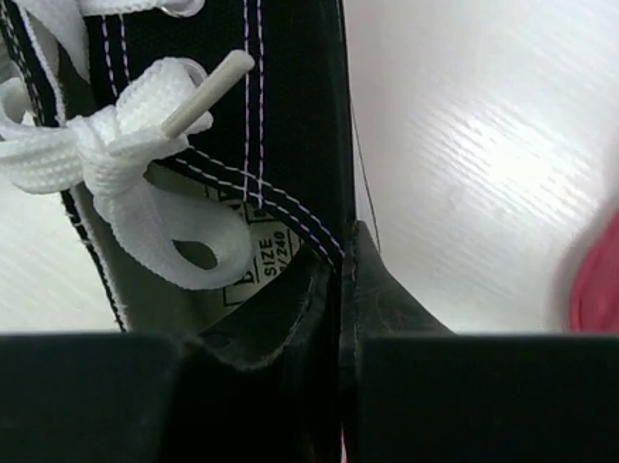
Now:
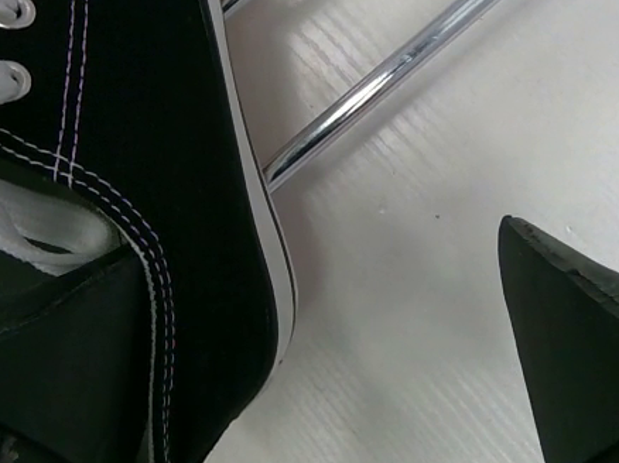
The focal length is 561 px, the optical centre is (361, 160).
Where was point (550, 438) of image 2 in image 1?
on the gripper
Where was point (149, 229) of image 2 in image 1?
on the gripper
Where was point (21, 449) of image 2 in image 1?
on the gripper
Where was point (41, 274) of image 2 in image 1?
on the gripper
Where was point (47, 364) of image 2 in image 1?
on the gripper
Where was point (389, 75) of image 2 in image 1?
out of view
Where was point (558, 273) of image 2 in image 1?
on the gripper
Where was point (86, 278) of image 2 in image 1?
on the gripper
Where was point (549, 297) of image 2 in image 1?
on the gripper
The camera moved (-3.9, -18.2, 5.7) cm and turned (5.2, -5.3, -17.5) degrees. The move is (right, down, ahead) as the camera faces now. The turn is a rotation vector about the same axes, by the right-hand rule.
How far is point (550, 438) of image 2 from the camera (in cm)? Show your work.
Same point in image 1: it moves with the camera, so can't triangulate
Depth by eye ≈ 11.1 cm
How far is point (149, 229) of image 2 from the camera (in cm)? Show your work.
Same point in image 1: it moves with the camera, so can't triangulate
Depth by eye ≈ 12.5 cm
